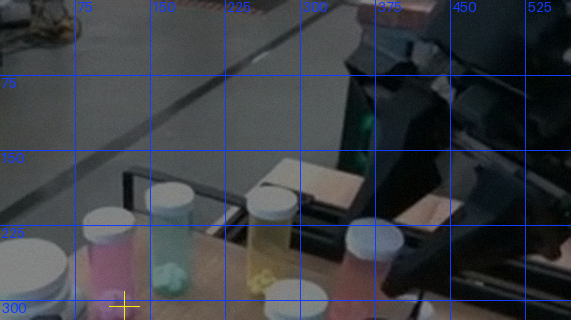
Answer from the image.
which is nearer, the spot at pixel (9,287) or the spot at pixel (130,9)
The spot at pixel (9,287).
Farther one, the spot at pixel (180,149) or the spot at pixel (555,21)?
The spot at pixel (180,149).
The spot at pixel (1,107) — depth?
9.9ft.
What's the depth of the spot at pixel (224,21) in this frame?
14.2ft.
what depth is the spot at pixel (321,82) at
11.5ft.
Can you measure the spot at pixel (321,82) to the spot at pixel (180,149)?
3.3ft.
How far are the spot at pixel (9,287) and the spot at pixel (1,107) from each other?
10.0ft.
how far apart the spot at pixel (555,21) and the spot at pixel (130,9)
14.6ft.
